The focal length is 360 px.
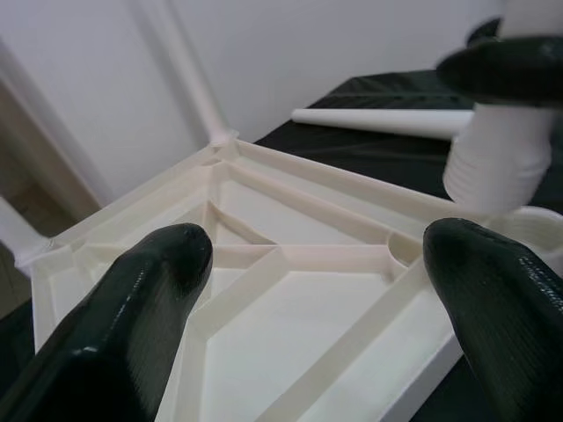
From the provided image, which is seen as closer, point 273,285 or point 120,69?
point 273,285

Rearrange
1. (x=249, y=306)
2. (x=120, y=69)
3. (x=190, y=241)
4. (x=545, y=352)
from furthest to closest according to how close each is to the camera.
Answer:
(x=120, y=69)
(x=249, y=306)
(x=190, y=241)
(x=545, y=352)

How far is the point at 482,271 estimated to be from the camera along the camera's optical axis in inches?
2.94

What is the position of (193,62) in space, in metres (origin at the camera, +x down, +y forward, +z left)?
(-0.196, 0.457, 0.124)

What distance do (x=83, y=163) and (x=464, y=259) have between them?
54.0 centimetres

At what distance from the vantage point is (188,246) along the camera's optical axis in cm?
8.9

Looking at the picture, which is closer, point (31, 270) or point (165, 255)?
point (165, 255)

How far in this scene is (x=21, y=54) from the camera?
1.455 ft

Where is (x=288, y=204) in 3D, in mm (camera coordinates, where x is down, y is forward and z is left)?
(-8, 353, 0)

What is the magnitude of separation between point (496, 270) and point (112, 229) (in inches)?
16.63

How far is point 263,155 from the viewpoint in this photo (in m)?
0.434

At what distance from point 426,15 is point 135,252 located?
0.924m

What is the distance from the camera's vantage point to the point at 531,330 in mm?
60

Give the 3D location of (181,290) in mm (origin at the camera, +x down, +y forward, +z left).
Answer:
(18, 82, 25)

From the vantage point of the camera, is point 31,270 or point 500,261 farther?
point 31,270

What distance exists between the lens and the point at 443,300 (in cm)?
9.2

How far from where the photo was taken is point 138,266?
0.069 m

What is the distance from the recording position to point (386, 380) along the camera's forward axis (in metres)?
0.181

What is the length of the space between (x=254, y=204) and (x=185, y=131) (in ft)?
0.789

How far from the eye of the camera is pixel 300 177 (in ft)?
1.247

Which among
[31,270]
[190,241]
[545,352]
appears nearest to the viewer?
[545,352]

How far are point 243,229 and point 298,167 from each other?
89mm

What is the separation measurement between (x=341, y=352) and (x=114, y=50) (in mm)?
502
